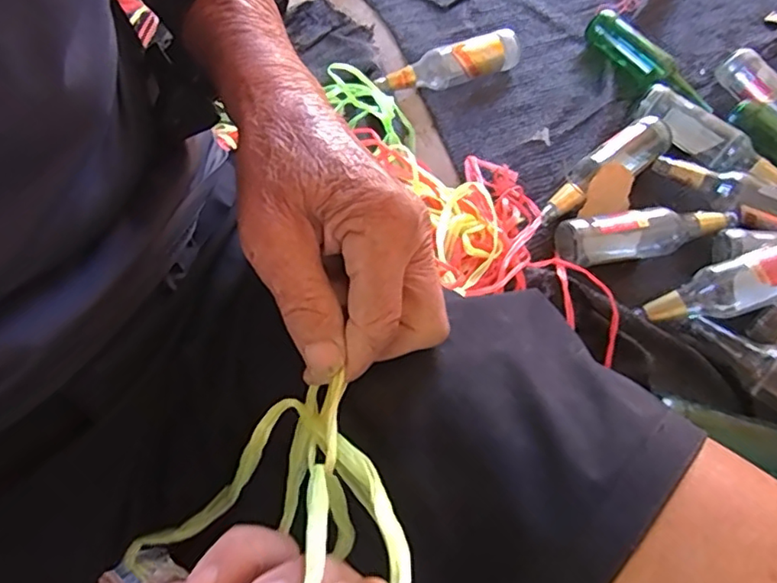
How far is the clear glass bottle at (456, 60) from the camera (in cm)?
101.9
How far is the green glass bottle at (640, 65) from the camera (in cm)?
103.5
